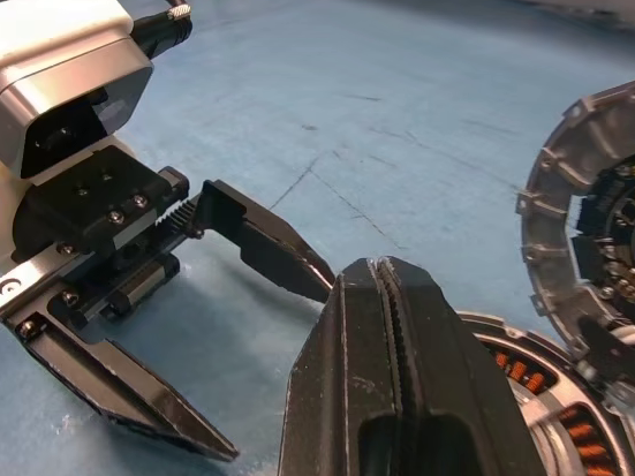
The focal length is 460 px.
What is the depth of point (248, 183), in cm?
27.9
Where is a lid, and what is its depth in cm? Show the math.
Position in the image: (607, 205)
Edge pixels: (607, 90), (607, 382)
Span in the image = 382 - 90 = 292 px
Physical span ~ 8.0 cm
Distance from the camera = focal length * physical span / span in the image = 460 * 8.0 / 292 = 12.6 cm
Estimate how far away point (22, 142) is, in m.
0.122
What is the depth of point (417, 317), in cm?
7.4
